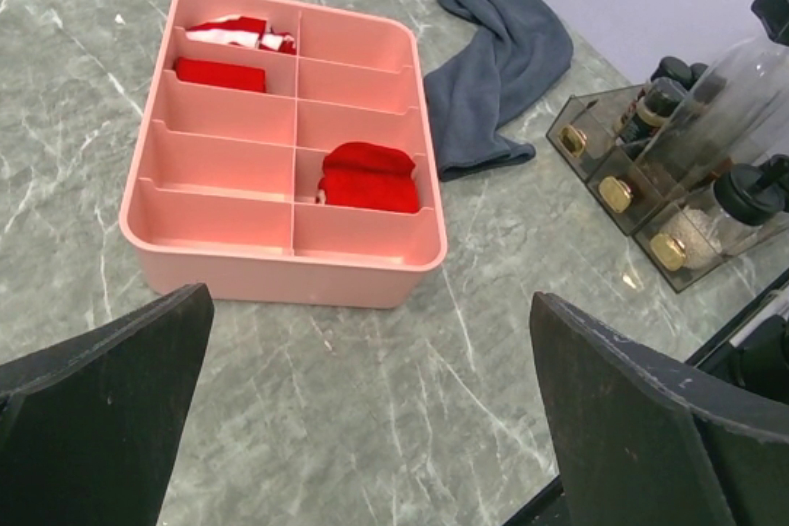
**Question:** Could you tell me the width of the pink divided tray seen at (291, 274)? Report lengths in centimeters. Round it. Format: JSON
**Answer:** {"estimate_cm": 24}

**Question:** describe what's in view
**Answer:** A pink divided organizer holding a few red fabric items sits on a grey marble-patterned surface, with a dark cloth and a rack of jars and bottles nearby and two dark gripper fingers in the foreground.

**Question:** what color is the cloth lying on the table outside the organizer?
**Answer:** It's dark blue-grey.

**Question:** Compare the depth of the pink divided tray seen at (291, 274) and the marble table seen at (44, 101); which is closer to the camera? Format: JSON
**Answer:** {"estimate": "pink divided tray"}

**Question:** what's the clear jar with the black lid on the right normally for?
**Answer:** It's normally used for storing dry food or seasonings.

